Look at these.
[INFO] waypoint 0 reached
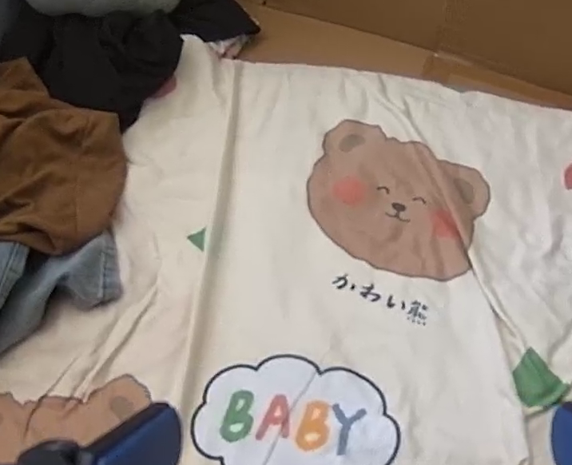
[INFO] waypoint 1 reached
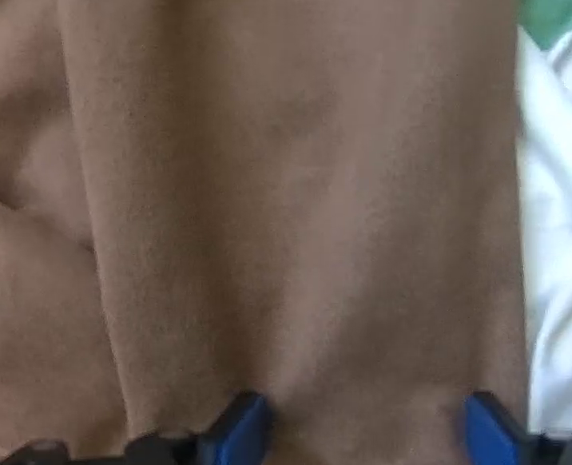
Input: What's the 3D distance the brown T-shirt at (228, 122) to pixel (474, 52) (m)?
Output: 0.077m.
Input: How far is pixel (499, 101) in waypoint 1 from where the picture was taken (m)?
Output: 0.169m.
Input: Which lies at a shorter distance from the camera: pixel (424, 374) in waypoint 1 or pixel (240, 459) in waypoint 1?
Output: Pixel (240, 459) in waypoint 1.
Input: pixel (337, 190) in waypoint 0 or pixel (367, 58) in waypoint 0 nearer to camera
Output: Pixel (337, 190) in waypoint 0.
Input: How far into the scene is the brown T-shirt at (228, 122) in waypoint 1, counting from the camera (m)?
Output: 0.163m.
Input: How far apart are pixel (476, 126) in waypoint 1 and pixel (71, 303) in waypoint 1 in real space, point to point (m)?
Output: 0.124m.
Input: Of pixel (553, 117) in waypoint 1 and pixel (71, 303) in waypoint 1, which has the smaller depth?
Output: Pixel (71, 303) in waypoint 1.
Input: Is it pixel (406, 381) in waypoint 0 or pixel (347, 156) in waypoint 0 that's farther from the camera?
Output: Pixel (347, 156) in waypoint 0.
